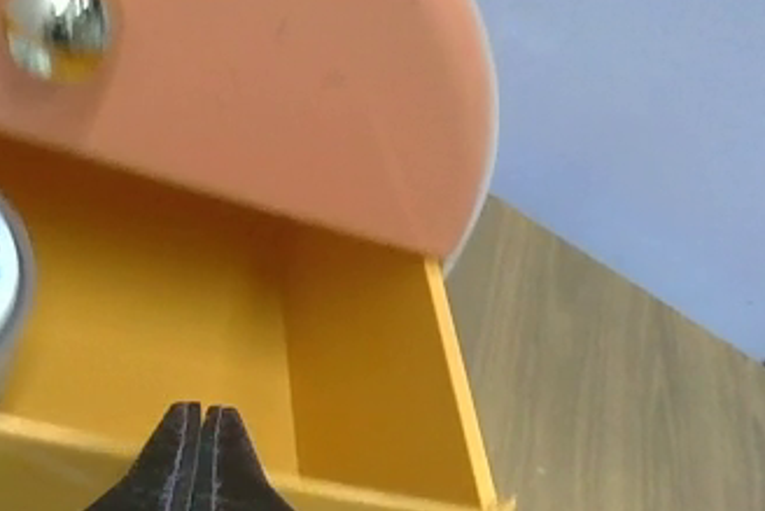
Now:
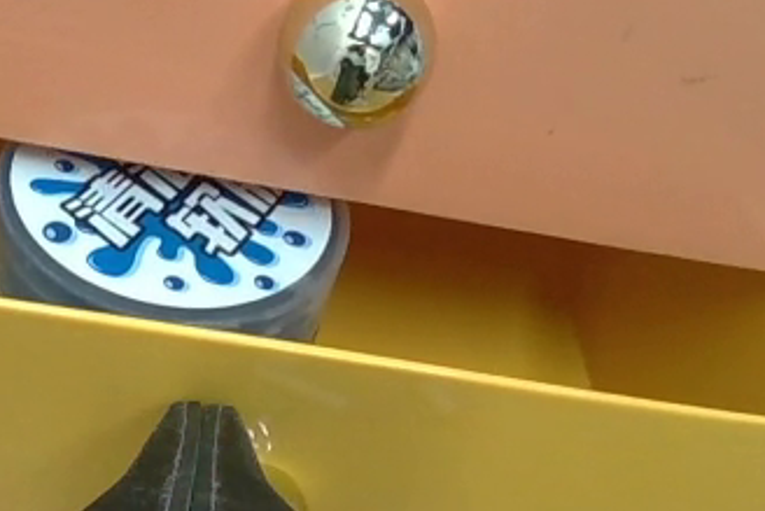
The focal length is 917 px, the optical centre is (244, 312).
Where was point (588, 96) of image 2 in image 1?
[252, 81]
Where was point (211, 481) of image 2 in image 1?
on the gripper
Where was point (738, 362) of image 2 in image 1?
[385, 320]
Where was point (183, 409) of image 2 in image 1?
moved
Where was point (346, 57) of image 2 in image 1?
[44, 20]
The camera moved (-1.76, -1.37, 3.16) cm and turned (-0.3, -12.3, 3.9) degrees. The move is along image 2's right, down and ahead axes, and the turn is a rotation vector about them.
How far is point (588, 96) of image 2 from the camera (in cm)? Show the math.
In image 1: (252, 81)
Lens distortion: small
Without the rotation = (252, 81) rotated by (0.3, 12.3, -3.9) degrees = (436, 64)
Shift in x = 436 − 588 = -152 px
Pixels from centre = 436 − 244 = 192 px
Depth = (focal length × move right − pixels from centre × move ahead) / shift = (917 × (-1.76) − 192 × 3.16) / (-152) = (-1613.92 − 606.72) / (-152) = -2220.64 / (-152) = 14.6 cm
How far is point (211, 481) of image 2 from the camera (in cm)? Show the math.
In image 1: it moves with the camera, so can't triangulate
Depth ≈ 10.8 cm
